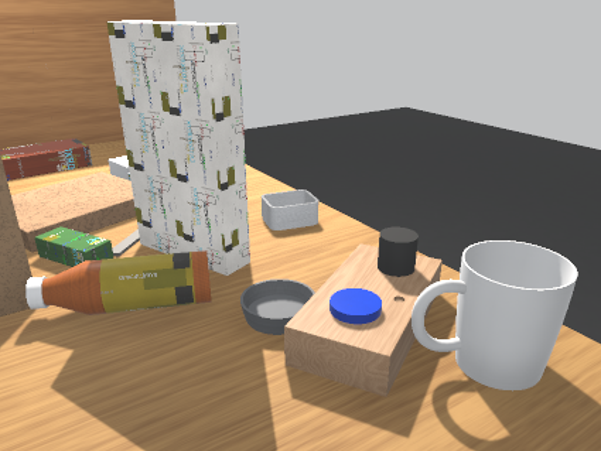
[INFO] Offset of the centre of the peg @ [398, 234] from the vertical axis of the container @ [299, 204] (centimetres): 24
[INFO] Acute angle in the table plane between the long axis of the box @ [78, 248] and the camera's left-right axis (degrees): 28
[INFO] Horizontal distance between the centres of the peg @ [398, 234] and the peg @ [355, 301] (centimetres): 9
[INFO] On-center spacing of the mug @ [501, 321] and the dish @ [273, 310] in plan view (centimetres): 20
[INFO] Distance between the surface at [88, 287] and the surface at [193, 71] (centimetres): 23
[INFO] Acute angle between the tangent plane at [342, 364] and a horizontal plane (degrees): 90
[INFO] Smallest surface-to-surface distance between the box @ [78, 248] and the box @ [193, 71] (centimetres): 5
